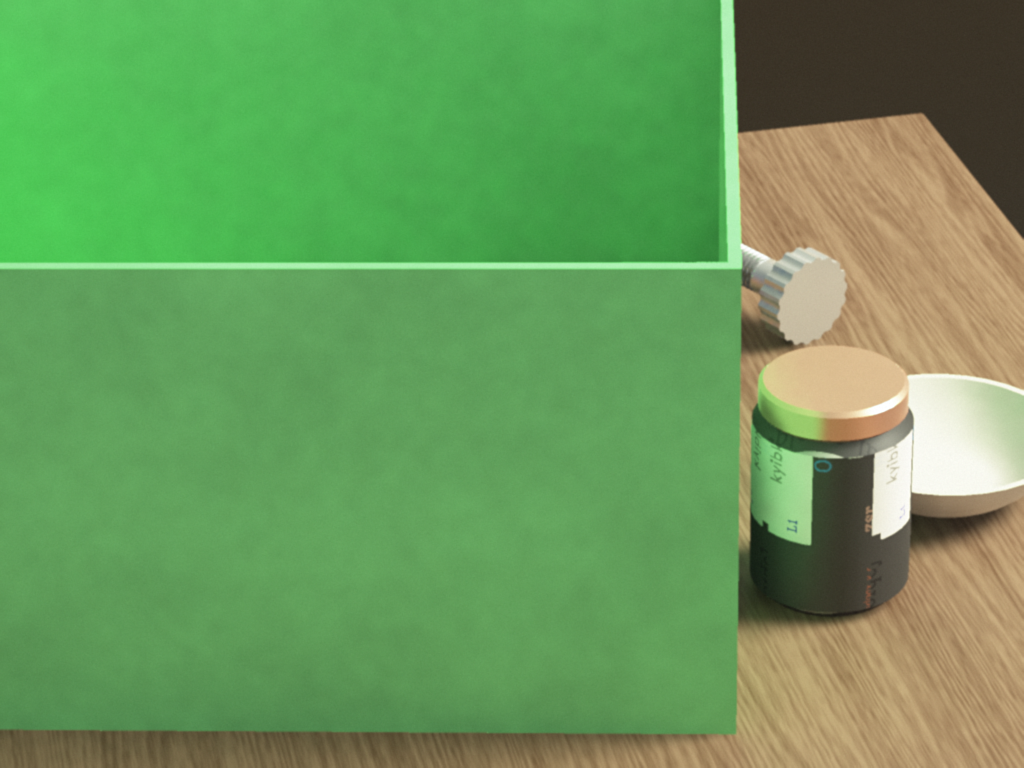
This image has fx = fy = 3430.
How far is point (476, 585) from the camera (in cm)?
142.5
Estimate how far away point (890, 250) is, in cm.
186.0
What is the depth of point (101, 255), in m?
1.69
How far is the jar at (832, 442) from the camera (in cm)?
152.4
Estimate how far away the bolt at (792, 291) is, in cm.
175.3
